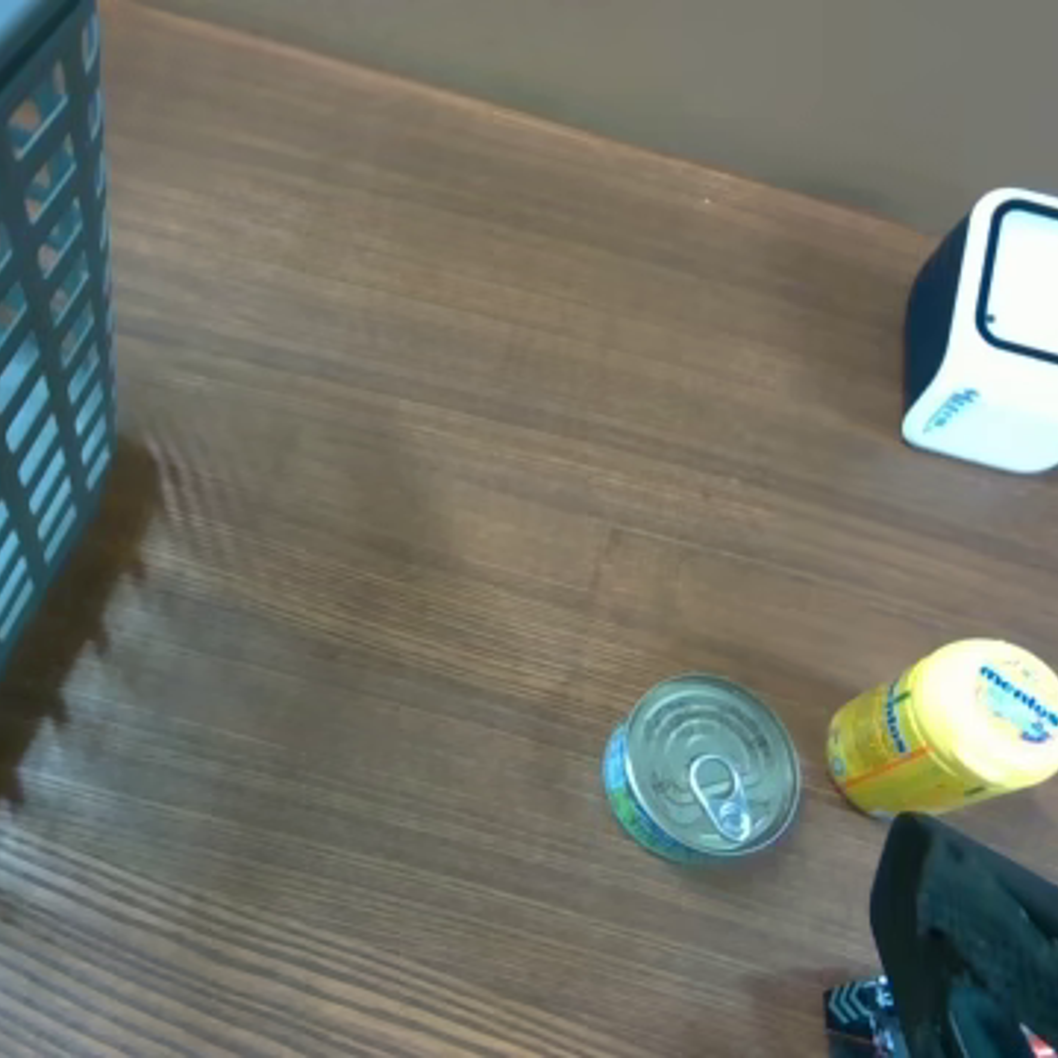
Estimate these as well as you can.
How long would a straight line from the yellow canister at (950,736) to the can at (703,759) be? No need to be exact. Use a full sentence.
Measured in 3D, the distance from the yellow canister at (950,736) to the can at (703,759) is 0.09 m.
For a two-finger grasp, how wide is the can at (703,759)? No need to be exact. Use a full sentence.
The can at (703,759) has a width of 0.07 m.
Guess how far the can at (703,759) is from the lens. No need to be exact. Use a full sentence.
The estimated depth of the can at (703,759) from the camera is 0.39 m.
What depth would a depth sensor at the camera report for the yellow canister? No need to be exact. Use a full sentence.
The z-distance from the camera to the yellow canister is 0.35 m.
